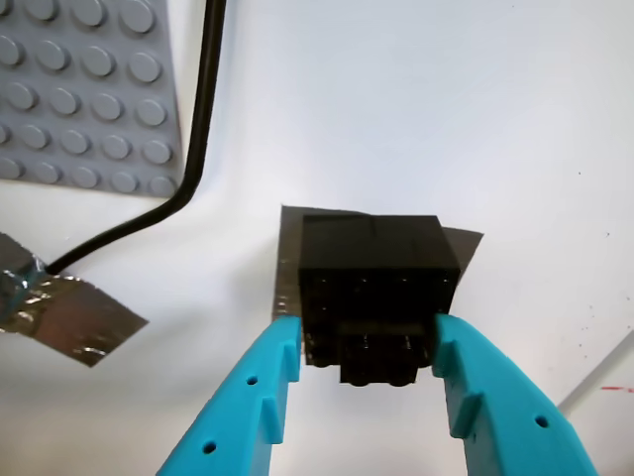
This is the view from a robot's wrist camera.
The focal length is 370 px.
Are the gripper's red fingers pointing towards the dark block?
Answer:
The fingers do point towards the dark block, but they are light blue rather than red.
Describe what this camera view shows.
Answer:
Two light blue gripper fingers reach in from the bottom, on either side of a black block on a white surface. Dark tape-like material lies around and under the block, with a shiny piece of tape at the left. A grey studded plate sits at the upper left, with a black cable running beside it.
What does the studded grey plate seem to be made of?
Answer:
Moulded plastic
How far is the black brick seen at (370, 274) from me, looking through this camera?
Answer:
0.072 meters
